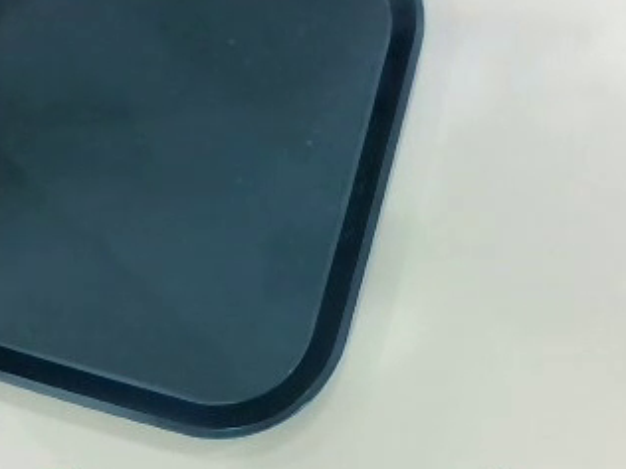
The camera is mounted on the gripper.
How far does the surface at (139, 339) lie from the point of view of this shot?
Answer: 0.320 m.
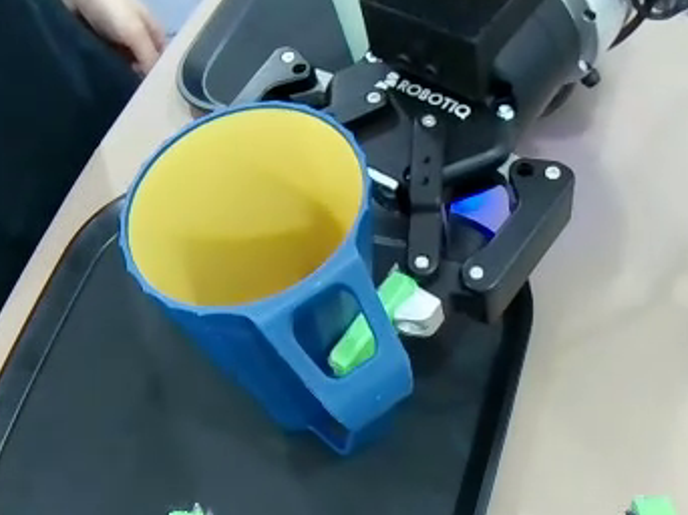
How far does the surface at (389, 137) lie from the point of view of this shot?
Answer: 0.273 m.
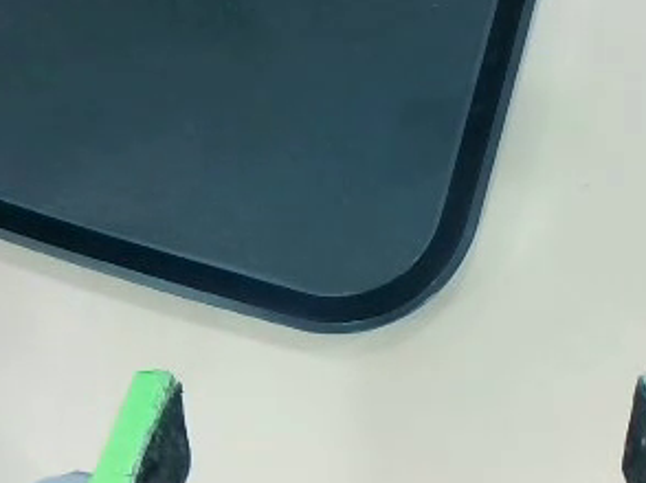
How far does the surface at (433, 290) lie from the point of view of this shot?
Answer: 0.319 m.
